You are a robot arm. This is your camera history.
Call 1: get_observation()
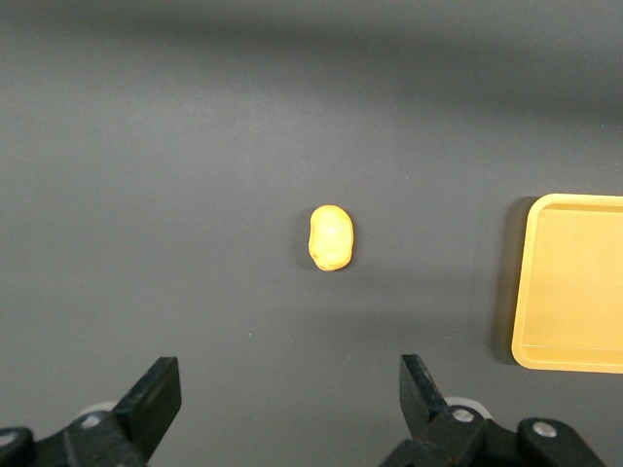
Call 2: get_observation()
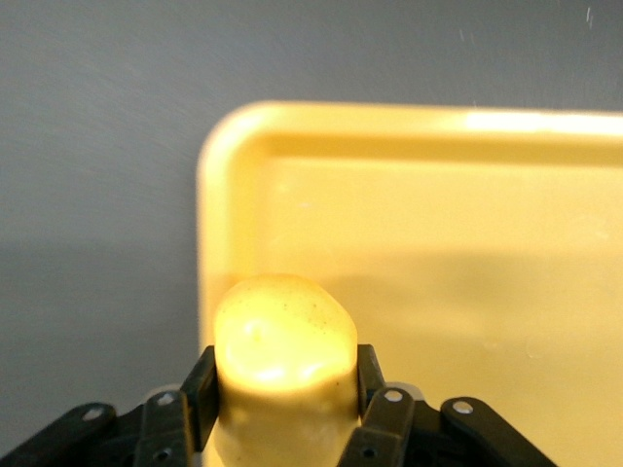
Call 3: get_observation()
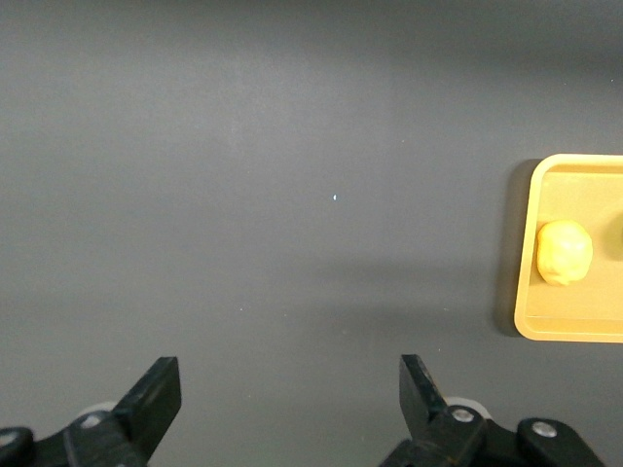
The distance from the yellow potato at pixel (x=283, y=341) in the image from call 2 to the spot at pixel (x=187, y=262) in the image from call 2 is 10.8 cm.
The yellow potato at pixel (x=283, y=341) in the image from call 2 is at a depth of 14.0 cm.
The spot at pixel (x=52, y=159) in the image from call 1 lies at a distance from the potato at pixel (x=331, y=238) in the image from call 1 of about 44.0 cm.
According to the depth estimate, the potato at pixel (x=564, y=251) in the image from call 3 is 49.2 cm from the camera.
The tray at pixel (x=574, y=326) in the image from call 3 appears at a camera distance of 55.3 cm.
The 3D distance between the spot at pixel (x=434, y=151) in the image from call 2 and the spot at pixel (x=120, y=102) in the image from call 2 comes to 17.8 cm.
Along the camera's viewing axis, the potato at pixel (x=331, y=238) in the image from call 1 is 52.4 cm out.
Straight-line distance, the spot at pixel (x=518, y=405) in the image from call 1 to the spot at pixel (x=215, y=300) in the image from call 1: 51.4 cm.
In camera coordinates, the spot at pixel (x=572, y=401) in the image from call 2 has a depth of 23.4 cm.
